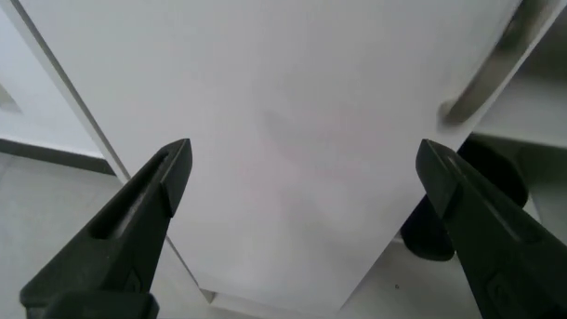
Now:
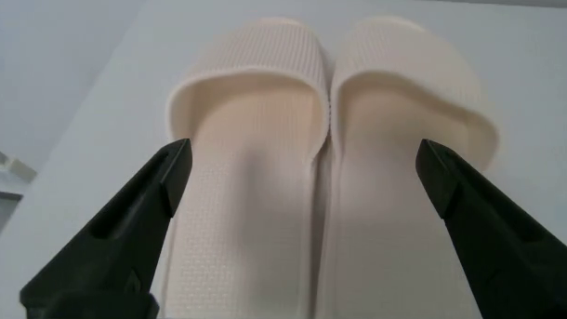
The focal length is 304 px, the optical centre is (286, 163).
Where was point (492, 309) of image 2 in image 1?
on the gripper
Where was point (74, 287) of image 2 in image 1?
on the gripper
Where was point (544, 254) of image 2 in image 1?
on the gripper
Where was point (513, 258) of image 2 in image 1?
on the gripper
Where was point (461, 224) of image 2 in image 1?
on the gripper
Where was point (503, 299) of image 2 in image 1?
on the gripper
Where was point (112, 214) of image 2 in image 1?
on the gripper
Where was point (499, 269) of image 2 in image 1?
on the gripper
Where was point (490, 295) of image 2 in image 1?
on the gripper
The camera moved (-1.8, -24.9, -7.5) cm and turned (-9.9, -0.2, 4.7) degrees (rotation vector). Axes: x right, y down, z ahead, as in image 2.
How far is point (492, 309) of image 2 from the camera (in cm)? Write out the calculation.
Same point in image 1: it moves with the camera, so can't triangulate
Depth by eye ≈ 7.9 cm
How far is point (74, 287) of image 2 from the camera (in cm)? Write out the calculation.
Same point in image 1: it moves with the camera, so can't triangulate
Depth by eye ≈ 6.1 cm
